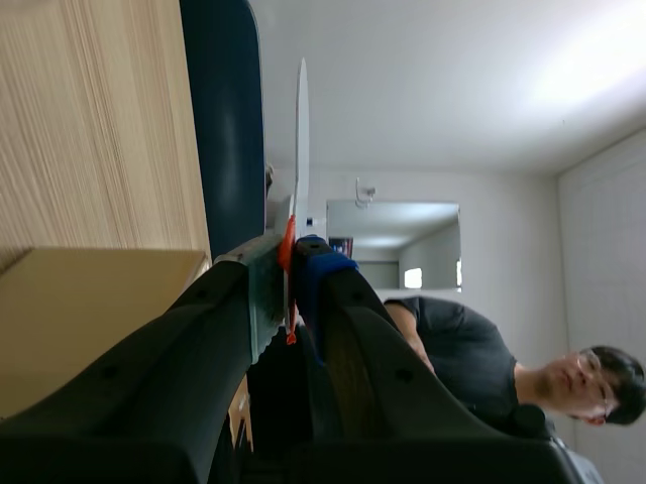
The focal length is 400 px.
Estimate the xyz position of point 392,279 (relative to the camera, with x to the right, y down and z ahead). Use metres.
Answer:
(0.467, 0.299, 2.940)

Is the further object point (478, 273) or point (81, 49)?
point (478, 273)

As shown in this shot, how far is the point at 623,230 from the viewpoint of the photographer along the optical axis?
6.773 ft

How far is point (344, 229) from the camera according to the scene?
2877 mm

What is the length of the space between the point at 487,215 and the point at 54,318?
2.667 meters

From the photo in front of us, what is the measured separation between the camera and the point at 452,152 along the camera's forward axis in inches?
91.77

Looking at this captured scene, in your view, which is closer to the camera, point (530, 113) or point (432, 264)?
point (530, 113)

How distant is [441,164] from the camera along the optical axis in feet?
8.254

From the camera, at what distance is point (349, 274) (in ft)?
0.332

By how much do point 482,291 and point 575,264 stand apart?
1.882 ft

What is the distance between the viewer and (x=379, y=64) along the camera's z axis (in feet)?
5.130

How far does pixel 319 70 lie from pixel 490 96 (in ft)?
2.534

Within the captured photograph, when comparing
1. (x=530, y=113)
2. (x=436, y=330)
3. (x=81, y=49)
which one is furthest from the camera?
(x=530, y=113)

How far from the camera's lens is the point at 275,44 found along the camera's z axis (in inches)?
58.34

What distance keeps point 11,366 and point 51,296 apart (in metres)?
0.045

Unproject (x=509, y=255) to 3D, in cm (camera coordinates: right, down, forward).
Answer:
(115.7, 10.3, 252.7)

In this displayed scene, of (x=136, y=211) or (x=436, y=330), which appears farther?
(x=436, y=330)

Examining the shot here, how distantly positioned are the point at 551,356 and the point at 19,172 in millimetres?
2799

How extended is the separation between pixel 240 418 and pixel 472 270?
2042mm

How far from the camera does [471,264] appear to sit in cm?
252.9

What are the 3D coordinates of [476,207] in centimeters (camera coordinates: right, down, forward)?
(96.8, -21.3, 258.3)

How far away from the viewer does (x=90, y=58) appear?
0.280 meters

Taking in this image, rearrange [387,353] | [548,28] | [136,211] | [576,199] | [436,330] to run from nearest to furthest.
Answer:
[387,353], [136,211], [436,330], [548,28], [576,199]
